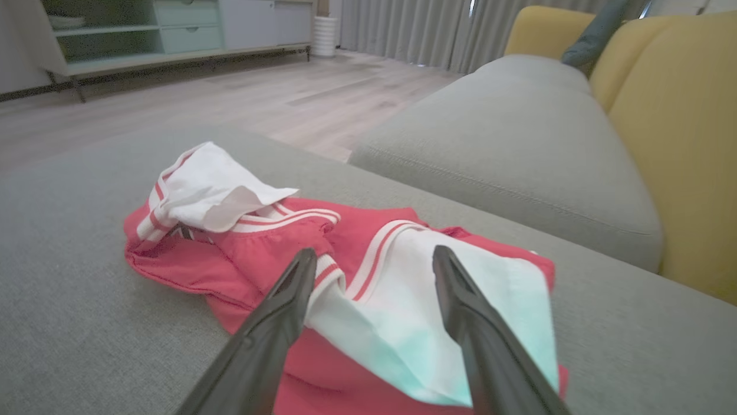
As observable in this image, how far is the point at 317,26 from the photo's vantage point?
3.07 m

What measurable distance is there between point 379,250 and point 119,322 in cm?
17.2

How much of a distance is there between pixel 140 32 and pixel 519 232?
236.2cm

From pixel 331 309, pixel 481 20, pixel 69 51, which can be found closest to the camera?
pixel 331 309

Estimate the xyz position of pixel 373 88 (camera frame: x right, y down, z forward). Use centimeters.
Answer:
(3.9, -92.5, 235.1)

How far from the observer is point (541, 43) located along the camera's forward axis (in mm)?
2182

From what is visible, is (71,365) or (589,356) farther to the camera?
(589,356)

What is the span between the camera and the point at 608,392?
15.7cm

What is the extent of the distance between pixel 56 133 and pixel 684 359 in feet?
6.39

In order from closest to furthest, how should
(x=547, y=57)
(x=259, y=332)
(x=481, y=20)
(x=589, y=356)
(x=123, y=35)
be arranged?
(x=259, y=332), (x=589, y=356), (x=123, y=35), (x=547, y=57), (x=481, y=20)

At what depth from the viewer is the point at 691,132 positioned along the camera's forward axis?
0.52m

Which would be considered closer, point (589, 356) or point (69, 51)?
point (589, 356)

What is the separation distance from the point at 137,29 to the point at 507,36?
3150 mm

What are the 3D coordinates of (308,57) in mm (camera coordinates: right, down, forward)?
(-611, -1508, 3060)

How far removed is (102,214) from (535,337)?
0.35 meters

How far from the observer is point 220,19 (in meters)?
2.08

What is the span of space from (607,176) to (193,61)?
9.111 ft

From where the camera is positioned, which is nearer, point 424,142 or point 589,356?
point 589,356

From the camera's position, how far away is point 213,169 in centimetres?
25.1

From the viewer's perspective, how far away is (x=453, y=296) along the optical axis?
0.08 metres

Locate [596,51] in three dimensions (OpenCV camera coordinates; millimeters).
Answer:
(1352, -927, 1735)

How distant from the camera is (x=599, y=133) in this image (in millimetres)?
719

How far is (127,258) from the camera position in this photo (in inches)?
7.01
